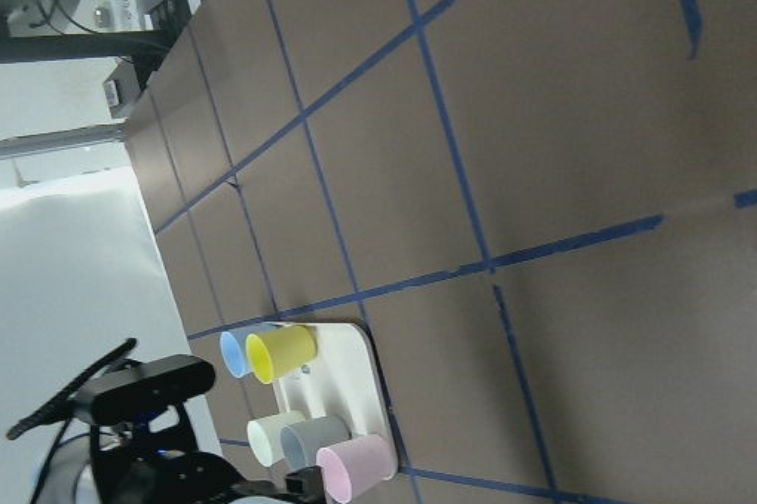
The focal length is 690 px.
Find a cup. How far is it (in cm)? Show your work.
Position in the image: (276, 352)
Edge pixels: (250, 361), (315, 345)
Size in pixels = √((315 - 250)² + (361 - 345)²) = 67 px
Real size ≈ 10.0 cm
Distance from the camera = focal length · real size / size in pixels = 690 · 10.0 / 67 = 103.0 cm
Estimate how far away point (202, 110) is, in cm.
112.6
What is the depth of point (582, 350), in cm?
60.4
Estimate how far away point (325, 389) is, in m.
1.028
